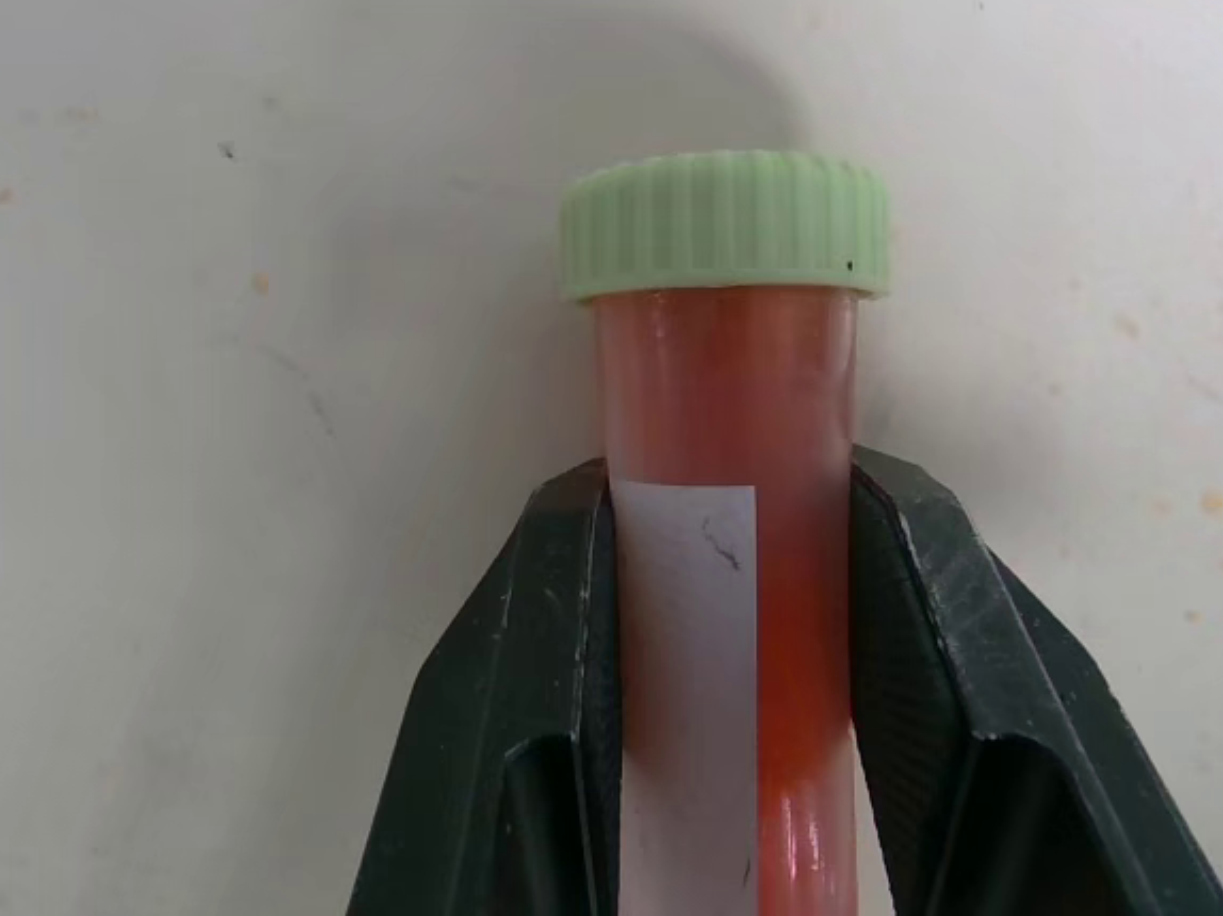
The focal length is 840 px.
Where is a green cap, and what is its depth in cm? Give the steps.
Position in the image: (697, 218)
Opposite edges: (560, 227), (886, 220)
Apparent size = √((886 - 560)² + (227 - 220)²) = 326 px
Actual size ≈ 3.1 cm
Depth = focal length · actual size / apparent size = 840 · 3.1 / 326 = 8.0 cm
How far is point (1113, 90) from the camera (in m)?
0.104
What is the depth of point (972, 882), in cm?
6.3
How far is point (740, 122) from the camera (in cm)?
10.0
